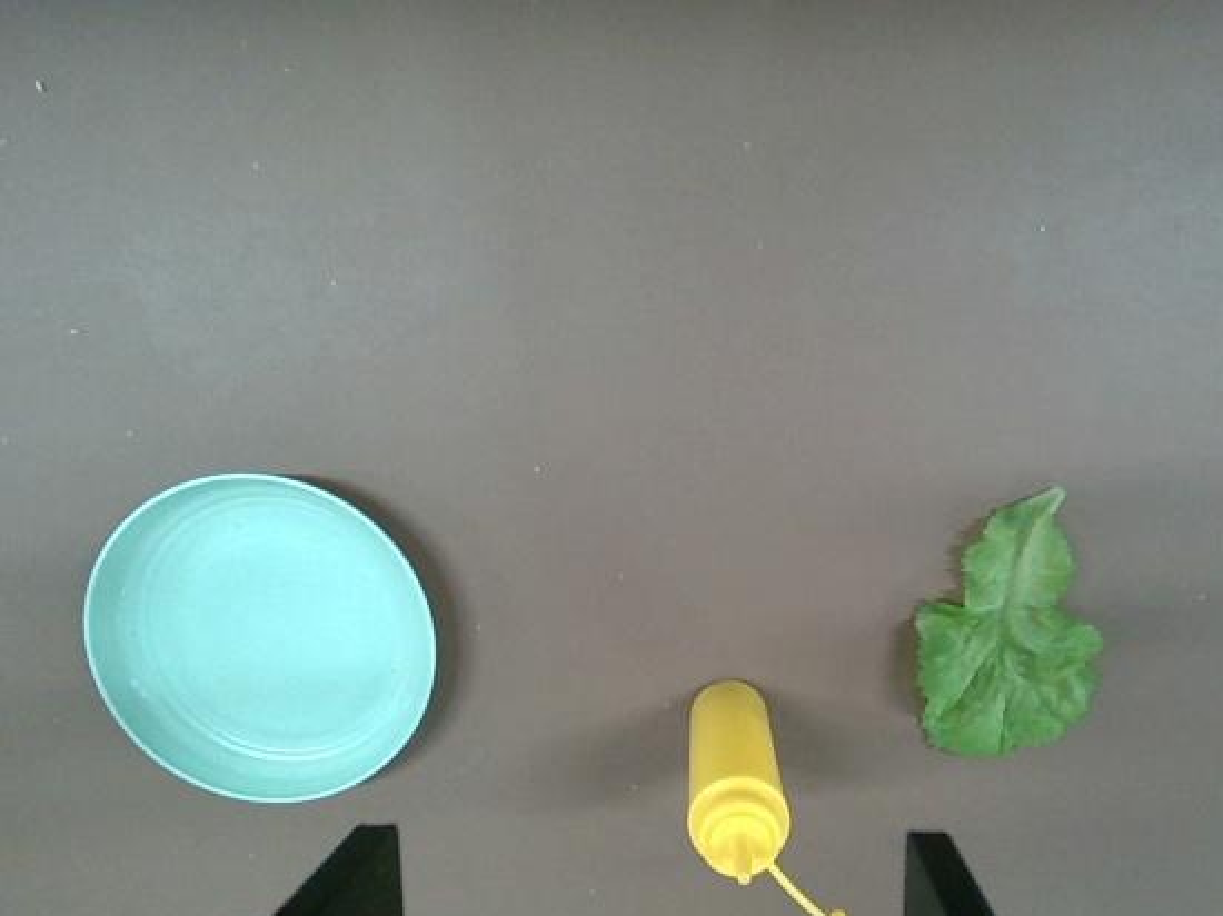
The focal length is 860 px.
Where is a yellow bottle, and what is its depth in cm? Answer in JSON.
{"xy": [737, 779], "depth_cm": 39.2}
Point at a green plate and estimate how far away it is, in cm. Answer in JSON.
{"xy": [261, 634], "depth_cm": 51.0}
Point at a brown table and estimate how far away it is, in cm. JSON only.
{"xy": [712, 267], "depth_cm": 48.0}
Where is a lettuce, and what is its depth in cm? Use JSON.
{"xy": [1008, 634], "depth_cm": 51.4}
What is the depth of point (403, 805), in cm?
54.1
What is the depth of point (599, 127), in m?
0.46
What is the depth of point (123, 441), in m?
0.49
